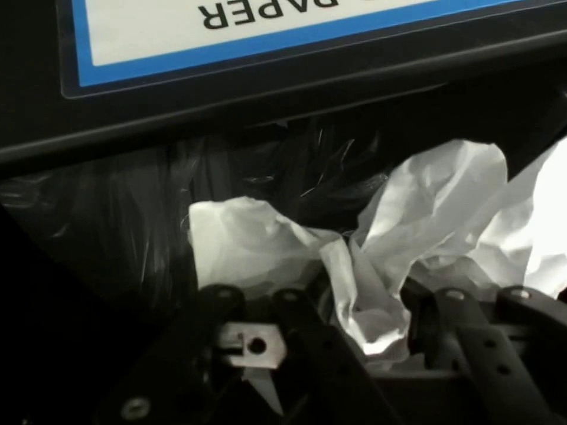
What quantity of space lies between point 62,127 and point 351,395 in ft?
0.548

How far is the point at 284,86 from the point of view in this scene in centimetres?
19.7

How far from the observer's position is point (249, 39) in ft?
0.687

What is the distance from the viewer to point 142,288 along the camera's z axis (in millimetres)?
436

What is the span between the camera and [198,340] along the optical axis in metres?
0.102

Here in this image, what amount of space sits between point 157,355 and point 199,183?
1.630ft

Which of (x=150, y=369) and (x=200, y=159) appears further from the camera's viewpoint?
(x=200, y=159)

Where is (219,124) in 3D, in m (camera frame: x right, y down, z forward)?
(-0.030, -0.040, 0.199)

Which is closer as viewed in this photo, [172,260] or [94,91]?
[94,91]

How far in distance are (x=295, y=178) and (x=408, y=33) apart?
0.379 m

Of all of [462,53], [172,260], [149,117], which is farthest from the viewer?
[172,260]

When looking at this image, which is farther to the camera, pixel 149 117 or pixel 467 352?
pixel 149 117

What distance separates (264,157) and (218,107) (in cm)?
41.0

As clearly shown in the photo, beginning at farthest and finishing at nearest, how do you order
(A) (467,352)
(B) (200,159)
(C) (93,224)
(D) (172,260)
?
1. (B) (200,159)
2. (D) (172,260)
3. (C) (93,224)
4. (A) (467,352)

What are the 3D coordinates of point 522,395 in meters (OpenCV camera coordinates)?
(0.043, 0.033, 0.079)

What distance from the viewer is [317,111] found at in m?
0.210

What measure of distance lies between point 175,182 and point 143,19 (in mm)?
349

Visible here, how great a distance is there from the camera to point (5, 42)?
0.207 meters

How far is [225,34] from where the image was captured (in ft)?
0.692

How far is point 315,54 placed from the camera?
0.206 m

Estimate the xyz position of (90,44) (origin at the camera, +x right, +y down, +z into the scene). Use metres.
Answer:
(-0.093, -0.081, 0.207)

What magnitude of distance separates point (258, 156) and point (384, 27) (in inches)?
15.65

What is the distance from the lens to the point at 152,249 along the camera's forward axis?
46.0 centimetres
